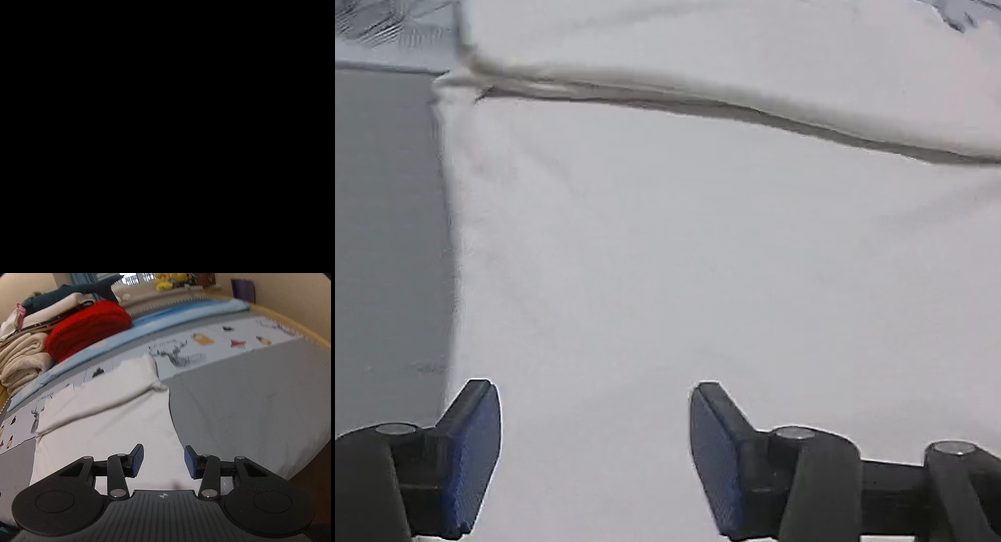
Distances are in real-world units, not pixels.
est. distance point (683, 451) to point (530, 35):
26.8 centimetres
nearer to lens (point (718, 90) / point (635, 240)):
point (635, 240)
depth reading for point (530, 35):
42.7 centimetres
